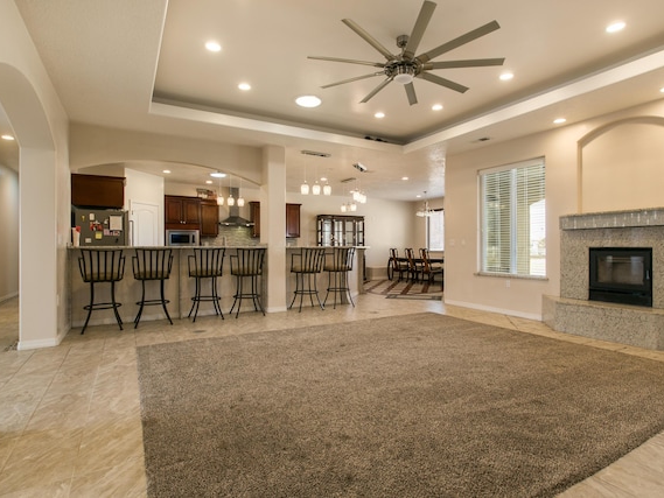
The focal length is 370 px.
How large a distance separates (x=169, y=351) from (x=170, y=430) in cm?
171

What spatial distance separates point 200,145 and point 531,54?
447 centimetres

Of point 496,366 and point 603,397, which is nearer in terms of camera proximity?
point 603,397

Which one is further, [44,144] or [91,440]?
[44,144]

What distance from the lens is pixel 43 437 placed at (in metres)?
2.04

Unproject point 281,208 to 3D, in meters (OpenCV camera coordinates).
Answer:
(-0.80, -0.65, 5.87)

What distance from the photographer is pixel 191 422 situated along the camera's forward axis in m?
2.15

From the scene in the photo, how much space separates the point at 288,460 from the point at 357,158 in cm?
569

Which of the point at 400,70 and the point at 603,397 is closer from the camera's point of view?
the point at 603,397

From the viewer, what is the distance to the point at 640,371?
2.96 m

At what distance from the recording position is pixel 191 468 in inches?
66.9

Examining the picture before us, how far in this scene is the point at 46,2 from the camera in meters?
2.46

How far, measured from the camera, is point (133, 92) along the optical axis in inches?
152

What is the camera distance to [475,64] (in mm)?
3015

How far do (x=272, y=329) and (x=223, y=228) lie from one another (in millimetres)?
5806

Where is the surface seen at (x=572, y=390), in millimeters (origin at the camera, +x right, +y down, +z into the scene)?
(1720, 1010, 2566)

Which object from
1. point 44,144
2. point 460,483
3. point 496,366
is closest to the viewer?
point 460,483

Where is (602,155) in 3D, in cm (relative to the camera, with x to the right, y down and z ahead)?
(349, -120, 461)

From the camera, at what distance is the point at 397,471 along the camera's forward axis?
1.64 m

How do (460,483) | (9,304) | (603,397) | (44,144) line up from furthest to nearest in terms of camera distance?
(9,304) > (44,144) > (603,397) > (460,483)

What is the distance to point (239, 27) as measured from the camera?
3184 mm

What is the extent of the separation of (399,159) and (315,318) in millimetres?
3454

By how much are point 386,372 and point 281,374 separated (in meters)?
0.85
